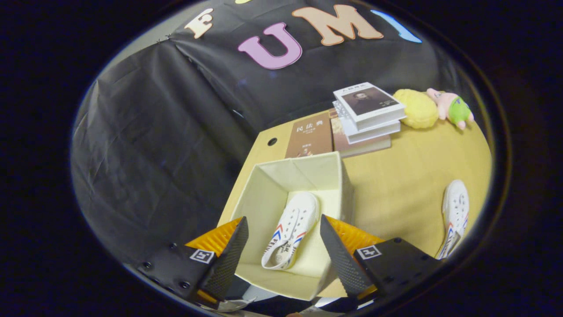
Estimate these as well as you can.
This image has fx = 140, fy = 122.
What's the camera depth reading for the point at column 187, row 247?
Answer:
Approximately 6.5 cm.
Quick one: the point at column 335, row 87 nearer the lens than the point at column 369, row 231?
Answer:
No.
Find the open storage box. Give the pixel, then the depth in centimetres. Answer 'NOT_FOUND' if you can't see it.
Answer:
column 264, row 193, 34.5 cm
